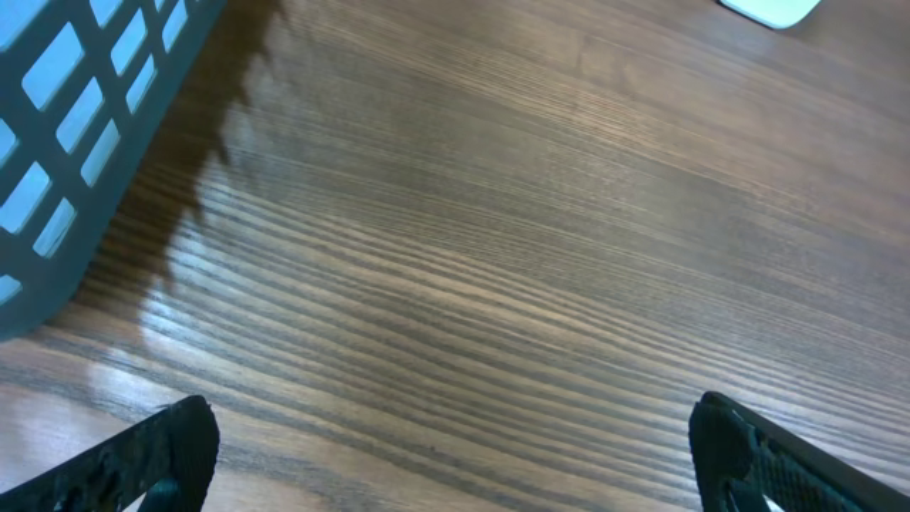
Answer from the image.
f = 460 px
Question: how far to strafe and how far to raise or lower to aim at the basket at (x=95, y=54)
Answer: 119mm to the left / 66mm up

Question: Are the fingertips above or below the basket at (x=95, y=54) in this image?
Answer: below

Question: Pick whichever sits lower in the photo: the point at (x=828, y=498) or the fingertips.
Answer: the point at (x=828, y=498)

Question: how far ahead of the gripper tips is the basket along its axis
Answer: 95mm

